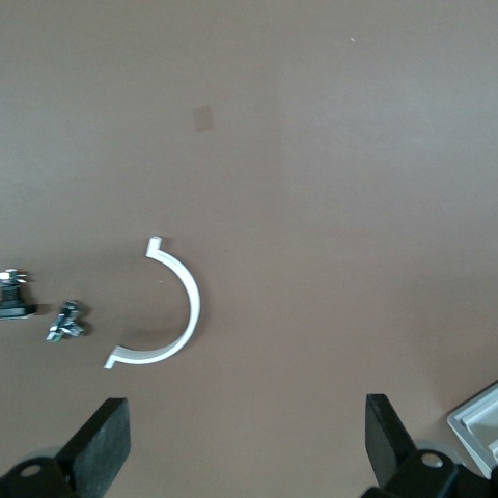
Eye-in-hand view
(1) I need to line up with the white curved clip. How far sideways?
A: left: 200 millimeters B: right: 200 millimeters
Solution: A: left: 200 millimeters
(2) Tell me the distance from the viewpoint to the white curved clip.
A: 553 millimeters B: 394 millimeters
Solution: A: 553 millimeters
